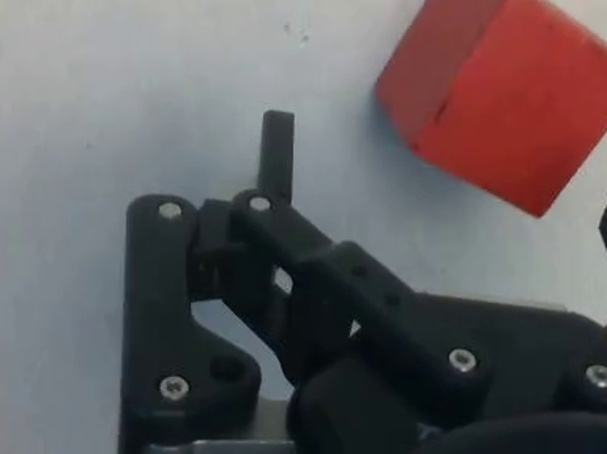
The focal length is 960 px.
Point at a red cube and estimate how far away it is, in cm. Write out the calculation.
Position in the image: (499, 89)
Edge pixels: (443, 170), (554, 9)
Apparent span = sqrt((554 - 443)^2 + (170 - 9)^2) = 196 px
True span ≈ 4.9 cm
Distance from the camera = focal length * true span / apparent span = 960 * 4.9 / 196 = 24.0 cm
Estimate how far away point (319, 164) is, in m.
0.312
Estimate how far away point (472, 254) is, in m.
0.342
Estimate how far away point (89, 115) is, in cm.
29.0
